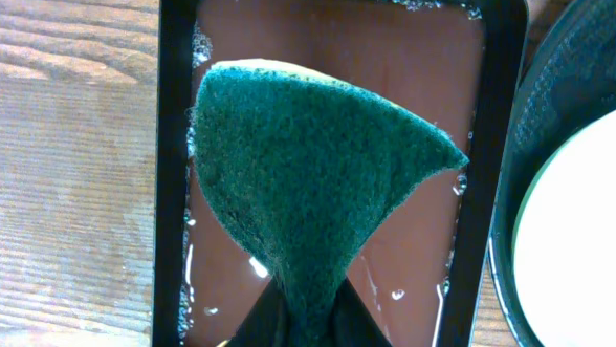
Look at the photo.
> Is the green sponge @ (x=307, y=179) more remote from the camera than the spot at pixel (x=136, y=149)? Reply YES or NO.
NO.
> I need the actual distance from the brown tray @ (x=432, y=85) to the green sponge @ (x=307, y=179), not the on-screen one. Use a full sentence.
The distance of the brown tray @ (x=432, y=85) from the green sponge @ (x=307, y=179) is about 16.0 cm.
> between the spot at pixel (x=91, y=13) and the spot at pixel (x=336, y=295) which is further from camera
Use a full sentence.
Measured from the camera, the farther of the spot at pixel (x=91, y=13) and the spot at pixel (x=336, y=295) is the spot at pixel (x=91, y=13).
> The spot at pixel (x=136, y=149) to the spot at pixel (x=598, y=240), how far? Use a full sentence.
Between the spot at pixel (x=136, y=149) and the spot at pixel (x=598, y=240), the distance is 31.1 cm.
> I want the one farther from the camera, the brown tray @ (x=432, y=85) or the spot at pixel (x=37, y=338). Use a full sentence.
Depth comparison of the brown tray @ (x=432, y=85) and the spot at pixel (x=37, y=338): the farther is the spot at pixel (x=37, y=338).
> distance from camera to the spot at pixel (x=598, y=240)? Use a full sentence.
The z-distance from the camera to the spot at pixel (x=598, y=240) is 21.9 cm.
